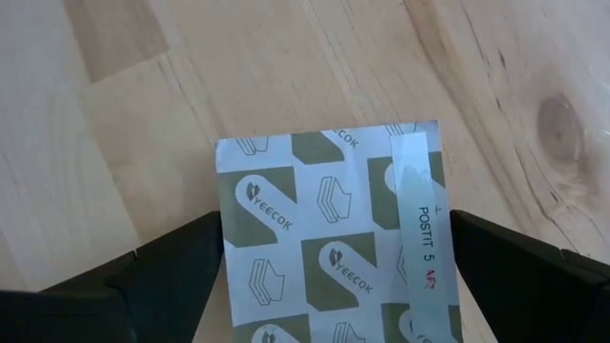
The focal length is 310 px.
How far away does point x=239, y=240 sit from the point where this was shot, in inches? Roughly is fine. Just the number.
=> 4
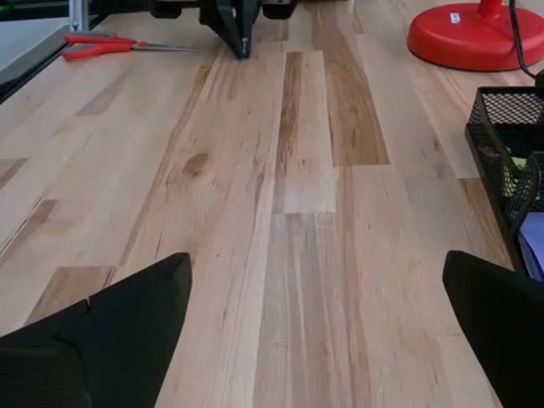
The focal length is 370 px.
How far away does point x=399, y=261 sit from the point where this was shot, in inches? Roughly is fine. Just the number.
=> 8
